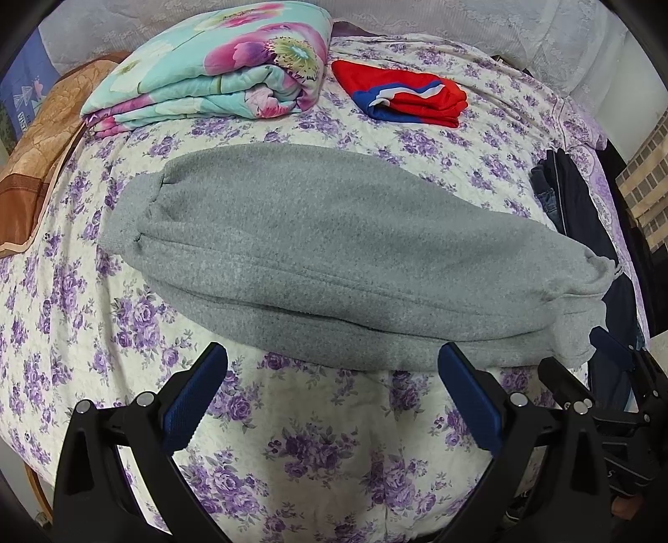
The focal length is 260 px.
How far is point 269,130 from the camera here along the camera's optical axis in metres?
0.30

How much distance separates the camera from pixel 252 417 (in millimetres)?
172

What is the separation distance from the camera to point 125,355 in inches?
6.84

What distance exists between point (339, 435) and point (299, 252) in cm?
15.4

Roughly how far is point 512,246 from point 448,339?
16.7 cm

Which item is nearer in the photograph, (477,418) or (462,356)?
(477,418)

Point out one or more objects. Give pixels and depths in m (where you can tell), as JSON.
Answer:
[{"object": "brown pillow", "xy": [38, 166]}, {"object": "purple-flowered quilt", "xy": [317, 450], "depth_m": 0.161}, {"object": "folded floral blanket", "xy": [218, 71], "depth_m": 0.240}]

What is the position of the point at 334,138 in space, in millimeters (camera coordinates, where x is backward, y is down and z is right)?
(-307, -181, 4)

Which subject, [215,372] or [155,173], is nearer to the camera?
[215,372]

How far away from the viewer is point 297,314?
0.604ft

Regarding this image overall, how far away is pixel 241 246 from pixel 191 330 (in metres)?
0.10

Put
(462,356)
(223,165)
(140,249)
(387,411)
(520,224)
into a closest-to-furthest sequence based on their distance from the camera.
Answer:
(462,356)
(140,249)
(387,411)
(223,165)
(520,224)

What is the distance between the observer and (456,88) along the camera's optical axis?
379 mm

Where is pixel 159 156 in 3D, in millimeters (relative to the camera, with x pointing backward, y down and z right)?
(-260, -158, -231)

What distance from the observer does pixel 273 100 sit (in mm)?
280

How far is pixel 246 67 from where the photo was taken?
24.8cm

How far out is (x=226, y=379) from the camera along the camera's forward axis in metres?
0.19

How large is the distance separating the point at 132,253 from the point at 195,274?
62mm
